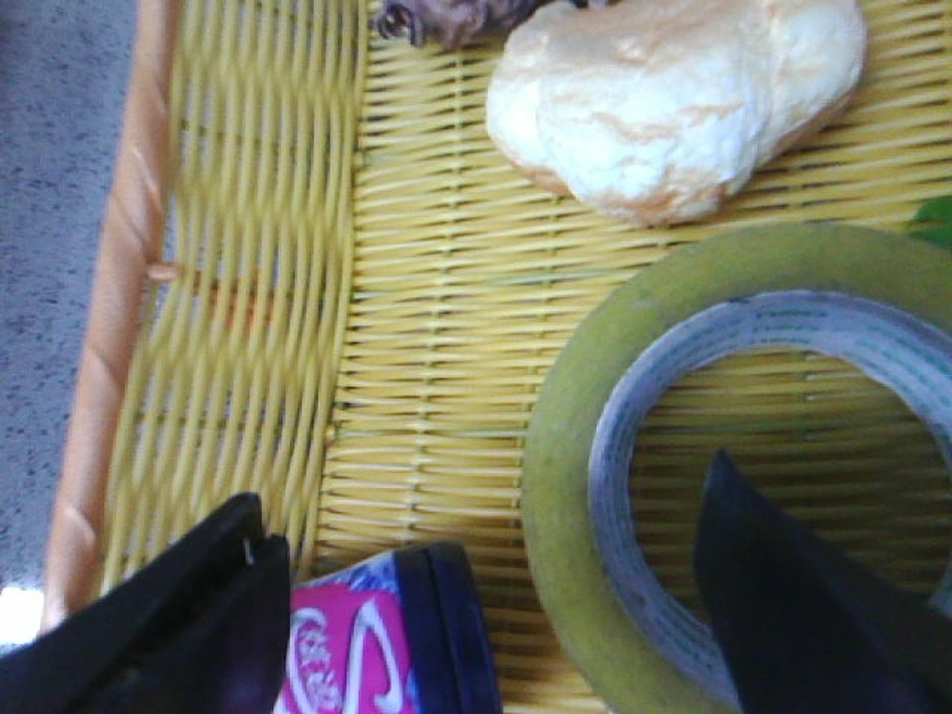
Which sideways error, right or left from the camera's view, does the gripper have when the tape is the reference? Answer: left
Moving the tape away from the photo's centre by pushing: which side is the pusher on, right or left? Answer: left
